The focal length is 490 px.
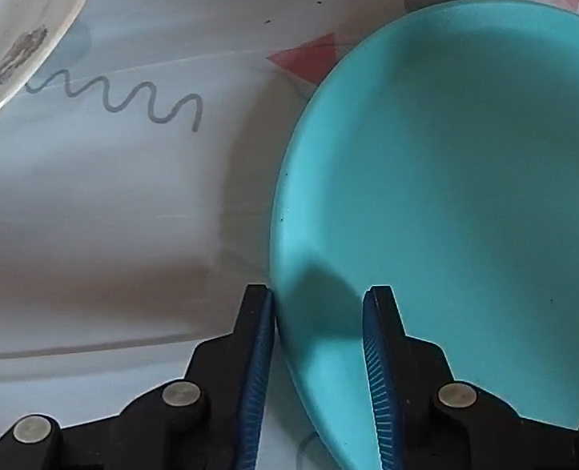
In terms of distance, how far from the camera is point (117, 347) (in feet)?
0.426

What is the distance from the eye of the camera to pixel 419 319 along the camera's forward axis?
0.136 metres

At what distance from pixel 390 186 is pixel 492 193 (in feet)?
0.118

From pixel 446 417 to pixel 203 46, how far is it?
0.478 feet

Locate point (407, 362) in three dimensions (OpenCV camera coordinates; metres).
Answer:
(0.022, 0.025, 0.091)

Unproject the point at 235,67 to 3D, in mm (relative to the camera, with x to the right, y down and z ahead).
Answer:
(-19, -58, 163)

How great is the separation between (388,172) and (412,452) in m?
0.095

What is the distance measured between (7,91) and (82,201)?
42 mm

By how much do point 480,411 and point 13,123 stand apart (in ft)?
0.540

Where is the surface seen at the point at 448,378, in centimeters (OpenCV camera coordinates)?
(2.9, 2.7, 8.6)

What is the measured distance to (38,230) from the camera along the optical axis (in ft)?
0.458

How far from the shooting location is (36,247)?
138mm

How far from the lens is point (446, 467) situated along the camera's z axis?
0.069 m

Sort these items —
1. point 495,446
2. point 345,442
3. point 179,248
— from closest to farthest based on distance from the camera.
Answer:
point 495,446 → point 345,442 → point 179,248

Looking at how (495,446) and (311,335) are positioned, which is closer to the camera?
(495,446)

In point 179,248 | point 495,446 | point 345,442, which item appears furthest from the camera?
point 179,248

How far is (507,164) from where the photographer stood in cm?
15.5

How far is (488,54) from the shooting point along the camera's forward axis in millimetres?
167

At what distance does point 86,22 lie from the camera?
168 mm

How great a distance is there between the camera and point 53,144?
0.491ft

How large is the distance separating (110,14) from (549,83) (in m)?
0.175

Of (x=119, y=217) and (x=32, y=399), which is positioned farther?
(x=119, y=217)
